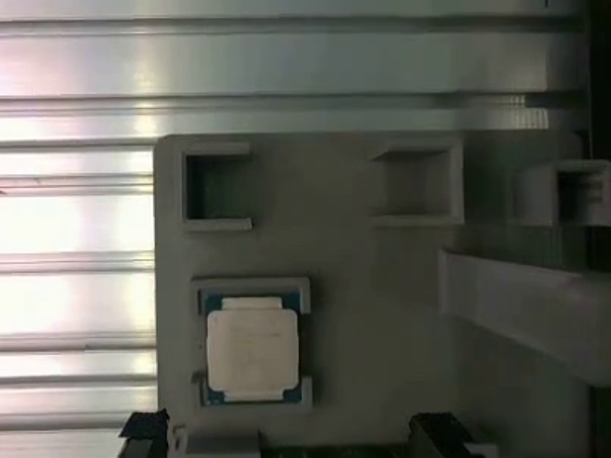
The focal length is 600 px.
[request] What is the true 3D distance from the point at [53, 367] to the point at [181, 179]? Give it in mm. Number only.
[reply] 124
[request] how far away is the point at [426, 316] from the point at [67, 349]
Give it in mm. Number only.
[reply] 181
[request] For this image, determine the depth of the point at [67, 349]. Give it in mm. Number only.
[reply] 295
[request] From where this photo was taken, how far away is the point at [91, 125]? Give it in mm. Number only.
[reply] 292
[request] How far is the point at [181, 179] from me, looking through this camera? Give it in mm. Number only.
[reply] 254
